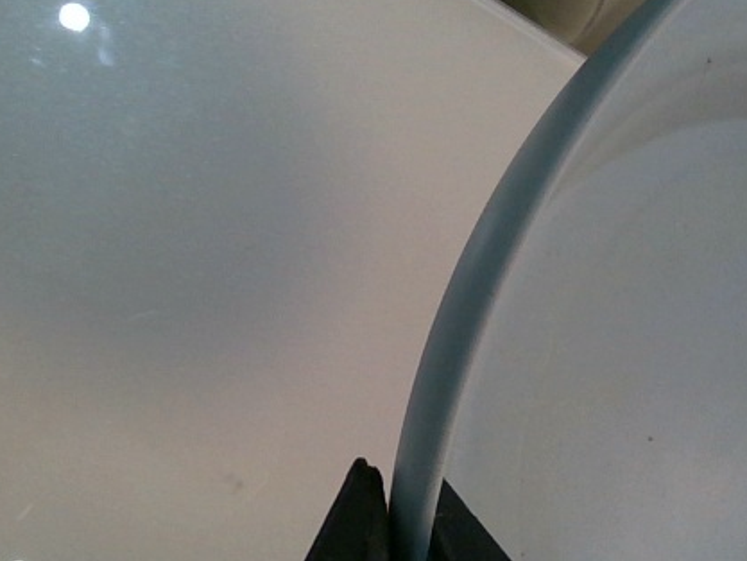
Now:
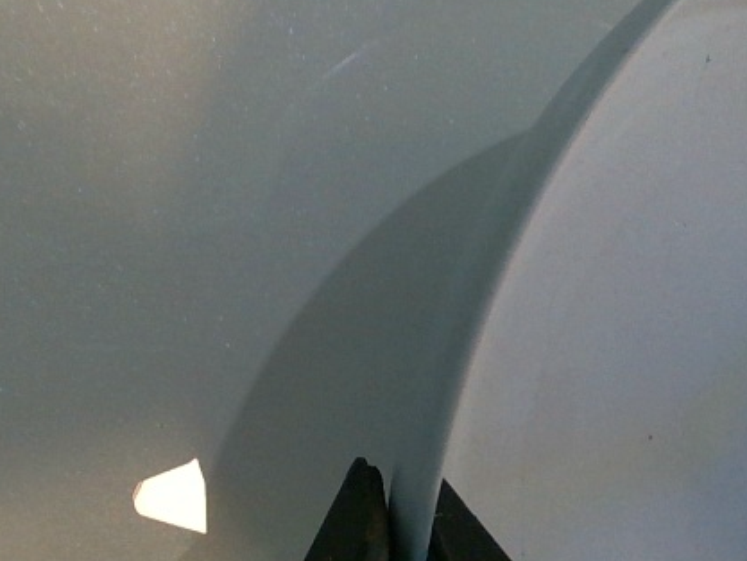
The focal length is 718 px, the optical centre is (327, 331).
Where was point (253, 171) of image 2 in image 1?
out of view
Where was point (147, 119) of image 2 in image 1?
out of view
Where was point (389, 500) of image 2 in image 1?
on the gripper
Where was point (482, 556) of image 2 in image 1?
on the gripper
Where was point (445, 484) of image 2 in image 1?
on the gripper
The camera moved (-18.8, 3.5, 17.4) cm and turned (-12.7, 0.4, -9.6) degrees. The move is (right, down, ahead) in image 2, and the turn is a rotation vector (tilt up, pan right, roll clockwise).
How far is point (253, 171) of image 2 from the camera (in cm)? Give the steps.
In image 1: out of view, so can't triangulate
Estimated depth ≈ 12.1 cm
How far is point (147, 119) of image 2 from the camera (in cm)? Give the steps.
In image 1: out of view, so can't triangulate
Estimated depth ≈ 11.3 cm
